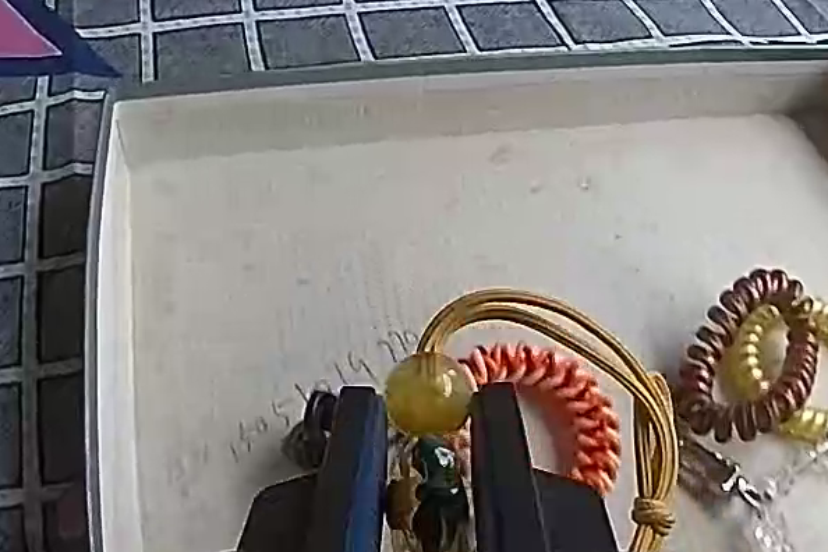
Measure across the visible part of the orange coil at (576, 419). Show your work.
Real size ≈ 4.6 cm
Opposite edges: (499, 344), (619, 460)
Size in the image = √((619 − 499)² + (460 − 344)²) = 167 px
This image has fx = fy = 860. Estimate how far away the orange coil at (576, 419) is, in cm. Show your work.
Distance = focal length × real size / size in the image = 860 × 4.6 / 167 = 23.7 cm
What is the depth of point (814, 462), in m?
0.229
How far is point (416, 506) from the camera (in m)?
0.127
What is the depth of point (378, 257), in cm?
26.8
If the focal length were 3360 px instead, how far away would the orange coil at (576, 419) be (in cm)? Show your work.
Distance = focal length × real size / size in the image = 3360 × 4.6 / 167 = 92.6 cm
